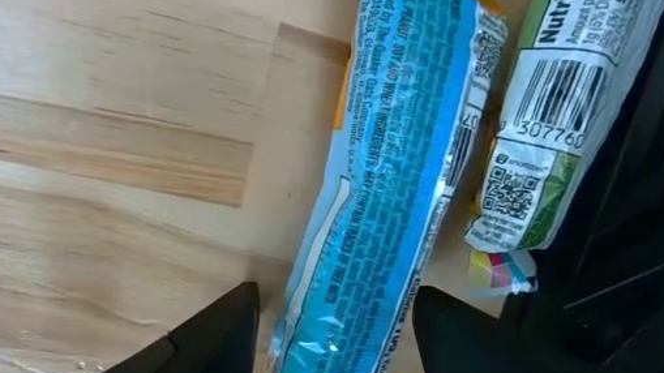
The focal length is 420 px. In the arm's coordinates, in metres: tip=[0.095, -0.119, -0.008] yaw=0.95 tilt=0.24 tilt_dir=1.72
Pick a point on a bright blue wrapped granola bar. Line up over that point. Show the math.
Bright blue wrapped granola bar: at (388, 205)
Going straight down, the gripper lands at: (344, 306)
Error right in the picture: about 0.005 m
Error up in the picture: about 0.028 m
Picture right, in the arm's axes = (cos(yaw), sin(yaw)) = (cos(0.95), sin(0.95)) = (0.582, 0.813)
Picture up, in the arm's axes = (-sin(yaw), cos(yaw)) = (-0.813, 0.582)
Move = error right * picture right + error up * picture up = 0.005 * (0.582, 0.813) + 0.028 * (-0.813, 0.582) = (-0.020, 0.020) m
Target = tip + move = (0.095, -0.119) + (-0.020, 0.020) = (0.075, -0.099) m
Distance to move = sqrt((-0.020)^2 + 0.020^2) = 0.028 m
Lined up before the move (within 0.02 m)? 0.028 >= 0.02, so no
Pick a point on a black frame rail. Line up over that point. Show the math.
Black frame rail: at (655, 215)
Going straight down, the gripper lands at: (344, 306)
Error right in the picture: about 0.078 m
Error up in the picture: about 0.023 m
Picture right, in the arm's axes = (cos(yaw), sin(yaw)) = (cos(0.95), sin(0.95)) = (0.582, 0.813)
Picture up, in the arm's axes = (-sin(yaw), cos(yaw)) = (-0.813, 0.582)
Move = error right * picture right + error up * picture up = 0.078 * (0.582, 0.813) + 0.023 * (-0.813, 0.582) = (0.027, 0.077) m
Target = tip + move = (0.095, -0.119) + (0.027, 0.077) = (0.122, -0.042) m
Distance to move = sqrt(0.027^2 + 0.077^2) = 0.082 m
Lined up before the move (within 0.02 m)? 0.082 >= 0.02, so no
